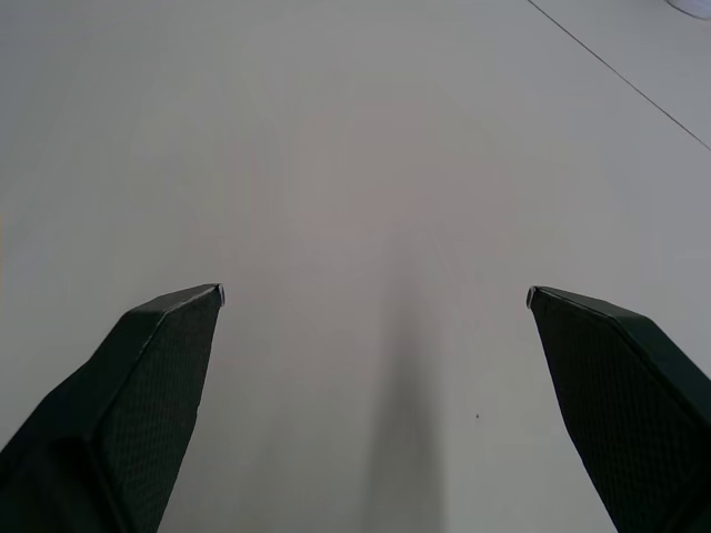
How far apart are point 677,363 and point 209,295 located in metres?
0.08

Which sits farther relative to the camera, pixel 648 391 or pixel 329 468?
pixel 329 468

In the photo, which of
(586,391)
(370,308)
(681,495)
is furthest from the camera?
(370,308)

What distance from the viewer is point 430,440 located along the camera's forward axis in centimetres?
13.4

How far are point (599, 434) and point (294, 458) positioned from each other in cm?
7.8

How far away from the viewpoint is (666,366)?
61 millimetres

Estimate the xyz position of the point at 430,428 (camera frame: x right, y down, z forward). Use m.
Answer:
(0.026, 0.051, 0.136)

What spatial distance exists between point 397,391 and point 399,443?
0.02m

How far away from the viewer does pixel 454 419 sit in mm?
139

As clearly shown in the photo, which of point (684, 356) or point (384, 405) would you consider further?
point (384, 405)

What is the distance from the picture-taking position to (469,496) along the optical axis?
0.410 ft

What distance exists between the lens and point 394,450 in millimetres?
130

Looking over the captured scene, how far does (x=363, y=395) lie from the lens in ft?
0.45

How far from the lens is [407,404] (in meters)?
0.14

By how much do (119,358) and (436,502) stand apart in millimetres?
100

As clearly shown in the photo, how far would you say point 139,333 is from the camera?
0.07 m

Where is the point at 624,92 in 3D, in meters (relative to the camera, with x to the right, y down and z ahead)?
(0.195, -0.122, 0.305)

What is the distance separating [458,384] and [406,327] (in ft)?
0.09

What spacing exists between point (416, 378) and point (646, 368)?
0.289 ft

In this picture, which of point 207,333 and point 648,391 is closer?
point 648,391

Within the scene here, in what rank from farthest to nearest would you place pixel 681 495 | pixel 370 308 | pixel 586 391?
pixel 370 308, pixel 586 391, pixel 681 495

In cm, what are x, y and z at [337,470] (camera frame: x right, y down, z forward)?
(-0.3, 5.7, 12.2)

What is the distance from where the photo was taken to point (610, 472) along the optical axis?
6.9 centimetres
